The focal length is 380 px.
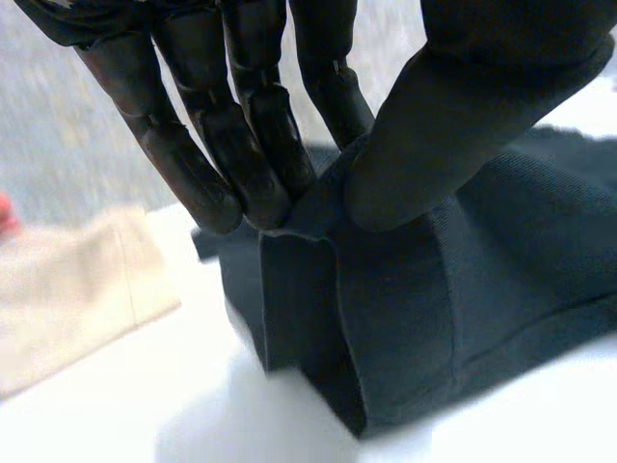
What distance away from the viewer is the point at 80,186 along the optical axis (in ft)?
1.906

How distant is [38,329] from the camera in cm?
25.0

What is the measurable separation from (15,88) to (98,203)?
186 millimetres

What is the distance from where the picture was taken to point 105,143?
1.888ft

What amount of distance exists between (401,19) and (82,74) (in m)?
0.537

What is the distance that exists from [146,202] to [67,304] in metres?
0.380

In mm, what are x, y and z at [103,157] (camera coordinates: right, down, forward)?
(-318, -119, 581)

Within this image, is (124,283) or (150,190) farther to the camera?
(150,190)

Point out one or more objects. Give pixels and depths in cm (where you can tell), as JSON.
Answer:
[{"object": "dark cloth", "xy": [463, 290]}, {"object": "beige cloth", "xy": [67, 290], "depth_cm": 27.1}]

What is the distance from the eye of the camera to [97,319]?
0.862 ft

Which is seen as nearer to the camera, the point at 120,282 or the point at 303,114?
the point at 120,282

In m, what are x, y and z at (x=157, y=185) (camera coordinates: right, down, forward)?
(-0.249, -0.080, 0.619)

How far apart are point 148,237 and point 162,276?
0.052 m

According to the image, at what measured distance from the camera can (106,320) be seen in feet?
0.861

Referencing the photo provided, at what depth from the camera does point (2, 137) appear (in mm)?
532

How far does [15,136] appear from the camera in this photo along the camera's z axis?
1.761 feet

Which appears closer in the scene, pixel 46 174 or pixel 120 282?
pixel 120 282

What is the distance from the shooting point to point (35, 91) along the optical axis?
1.735ft
